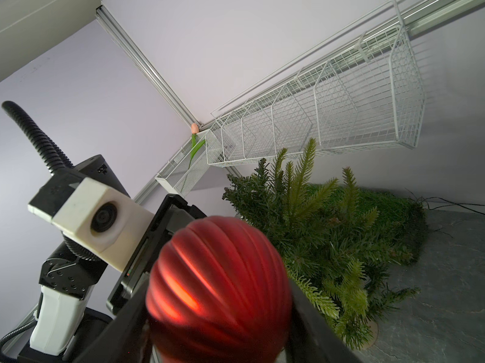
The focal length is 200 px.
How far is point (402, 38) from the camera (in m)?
0.29
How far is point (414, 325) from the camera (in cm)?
35.7
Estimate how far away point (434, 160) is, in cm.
41.0
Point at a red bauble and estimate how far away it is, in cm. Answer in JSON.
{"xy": [219, 295], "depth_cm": 6.5}
